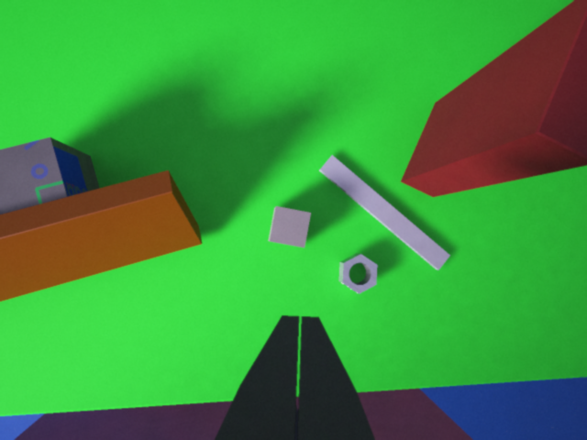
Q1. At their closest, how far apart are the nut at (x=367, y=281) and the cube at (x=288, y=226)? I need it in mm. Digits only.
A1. 33

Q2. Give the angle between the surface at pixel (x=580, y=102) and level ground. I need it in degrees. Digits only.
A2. 0

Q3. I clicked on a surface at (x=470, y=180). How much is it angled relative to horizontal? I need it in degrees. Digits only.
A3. 90

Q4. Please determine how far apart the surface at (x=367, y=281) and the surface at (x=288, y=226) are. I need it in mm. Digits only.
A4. 74

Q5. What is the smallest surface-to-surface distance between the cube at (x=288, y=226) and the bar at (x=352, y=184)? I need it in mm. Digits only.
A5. 33

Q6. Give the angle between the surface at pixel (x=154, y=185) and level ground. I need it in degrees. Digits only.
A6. 28

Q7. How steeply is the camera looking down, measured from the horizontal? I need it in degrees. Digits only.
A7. 84

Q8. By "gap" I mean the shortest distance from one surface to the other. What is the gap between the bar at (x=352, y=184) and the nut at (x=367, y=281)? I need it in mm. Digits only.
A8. 29

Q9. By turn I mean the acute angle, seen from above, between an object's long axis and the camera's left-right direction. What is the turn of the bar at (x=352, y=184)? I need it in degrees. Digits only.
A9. 40

